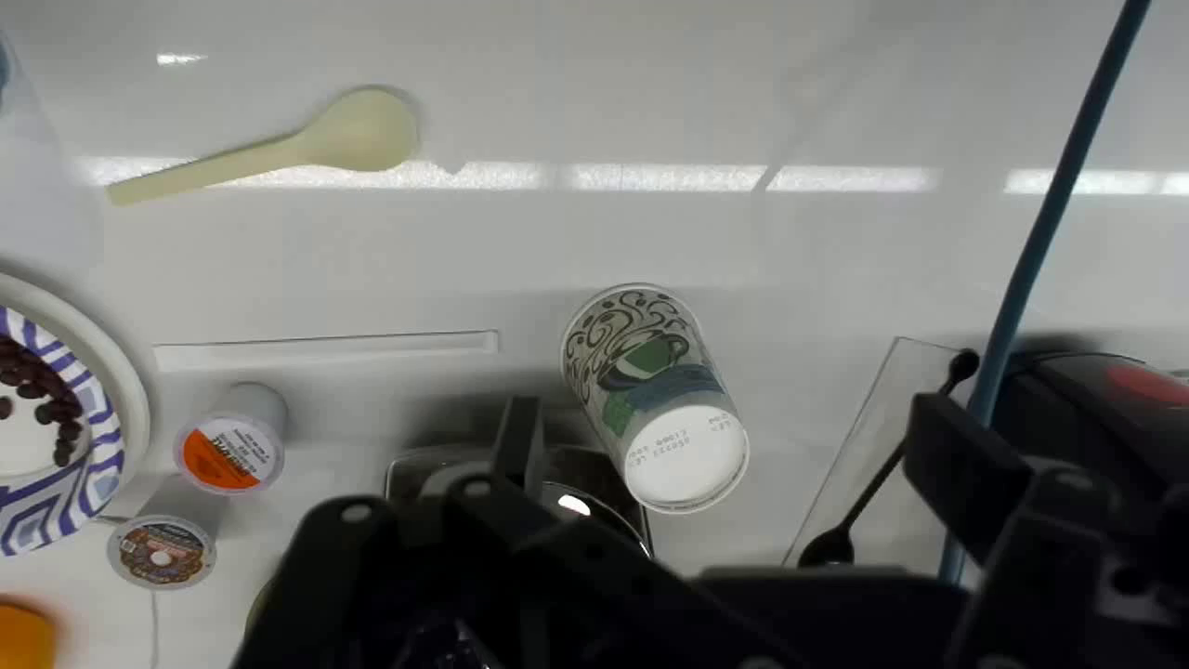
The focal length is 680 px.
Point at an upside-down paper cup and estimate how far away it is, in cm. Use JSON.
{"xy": [651, 400], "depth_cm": 30.9}
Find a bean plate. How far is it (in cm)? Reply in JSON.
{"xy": [77, 461], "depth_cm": 35.9}
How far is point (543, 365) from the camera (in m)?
0.400
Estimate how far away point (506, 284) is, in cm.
37.4
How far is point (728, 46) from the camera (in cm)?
34.1
